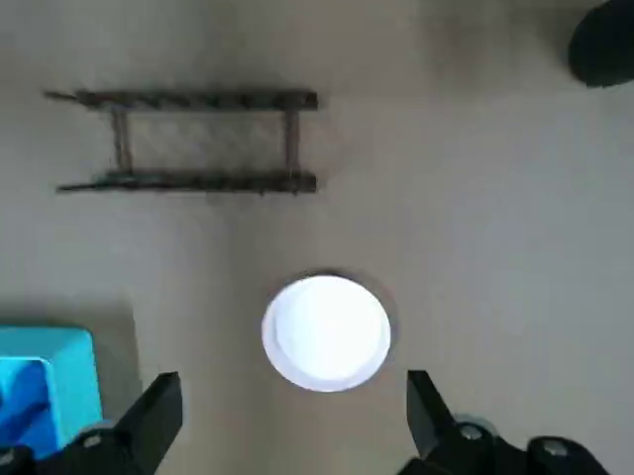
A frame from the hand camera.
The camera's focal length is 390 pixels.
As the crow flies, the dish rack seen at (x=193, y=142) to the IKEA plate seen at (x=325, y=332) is 0.334 m.
